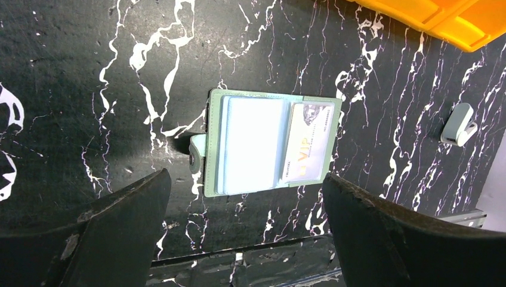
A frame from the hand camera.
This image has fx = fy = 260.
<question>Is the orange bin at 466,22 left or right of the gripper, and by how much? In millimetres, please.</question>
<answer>254 mm to the right.</answer>
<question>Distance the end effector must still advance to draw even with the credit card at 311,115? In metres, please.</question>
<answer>~0.122 m.</answer>
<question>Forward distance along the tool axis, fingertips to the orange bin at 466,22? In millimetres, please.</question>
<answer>~216 mm.</answer>
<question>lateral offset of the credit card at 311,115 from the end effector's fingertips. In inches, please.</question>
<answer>2.8 in to the right.</answer>
